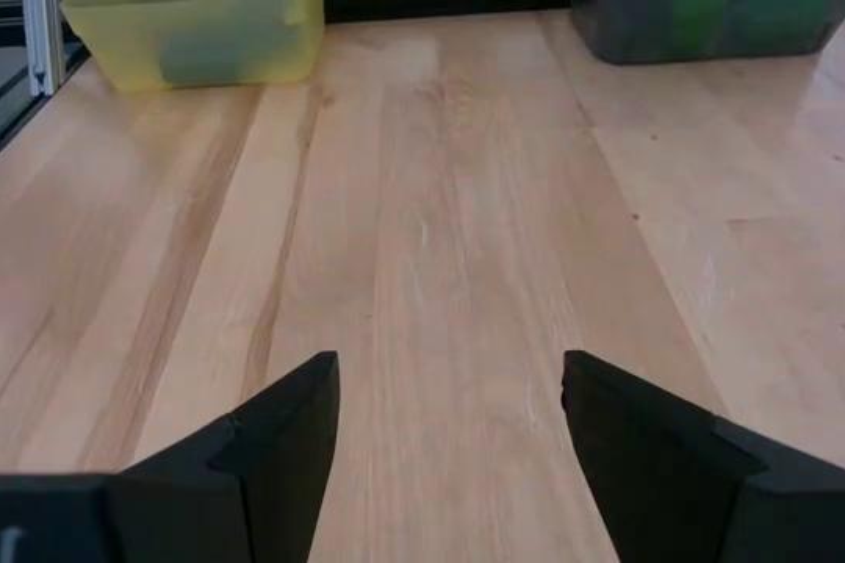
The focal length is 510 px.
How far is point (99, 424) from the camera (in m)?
0.205
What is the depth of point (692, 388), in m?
0.199
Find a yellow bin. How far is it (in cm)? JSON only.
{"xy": [194, 39], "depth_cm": 37.2}
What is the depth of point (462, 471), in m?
0.183
